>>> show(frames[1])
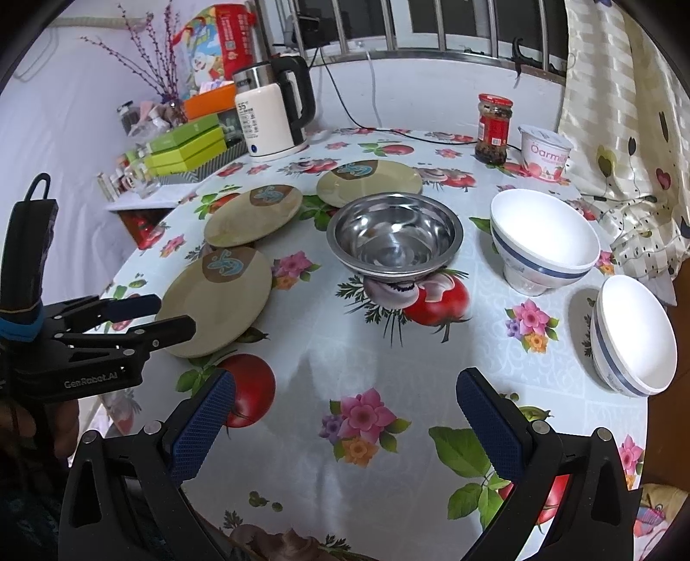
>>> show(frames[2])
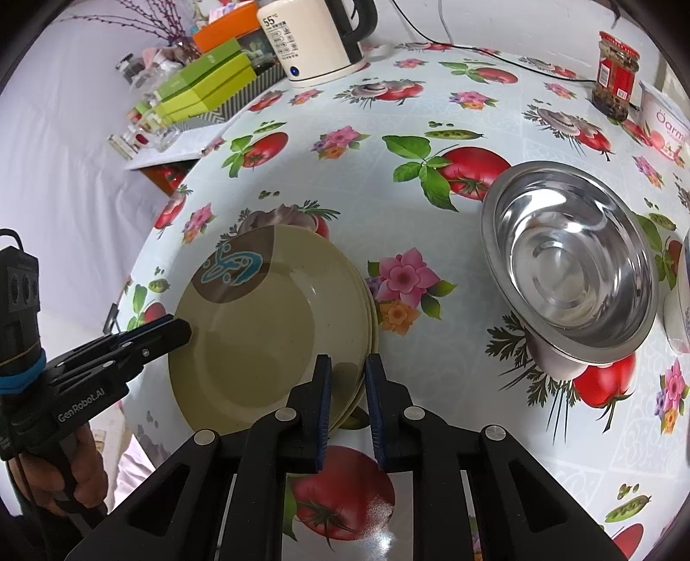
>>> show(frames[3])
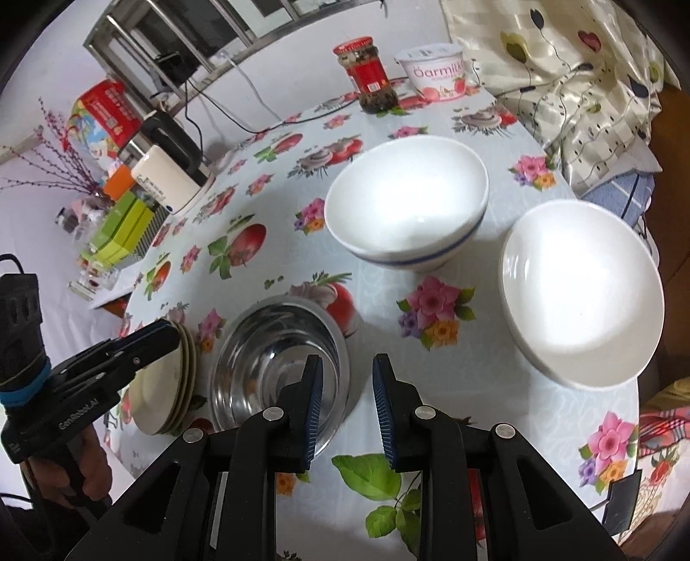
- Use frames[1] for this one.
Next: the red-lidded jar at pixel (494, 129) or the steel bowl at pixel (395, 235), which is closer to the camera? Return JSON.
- {"result": "steel bowl"}
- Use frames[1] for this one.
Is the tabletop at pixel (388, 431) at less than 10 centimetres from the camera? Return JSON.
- {"result": false}
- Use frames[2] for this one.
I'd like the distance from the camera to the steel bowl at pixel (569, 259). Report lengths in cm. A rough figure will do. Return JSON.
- {"result_cm": 13}
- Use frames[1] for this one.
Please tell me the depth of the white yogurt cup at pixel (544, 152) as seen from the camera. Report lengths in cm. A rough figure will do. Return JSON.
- {"result_cm": 32}
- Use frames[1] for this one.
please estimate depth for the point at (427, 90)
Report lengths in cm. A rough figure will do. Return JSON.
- {"result_cm": 53}
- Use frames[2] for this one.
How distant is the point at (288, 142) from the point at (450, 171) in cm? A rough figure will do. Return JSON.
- {"result_cm": 19}
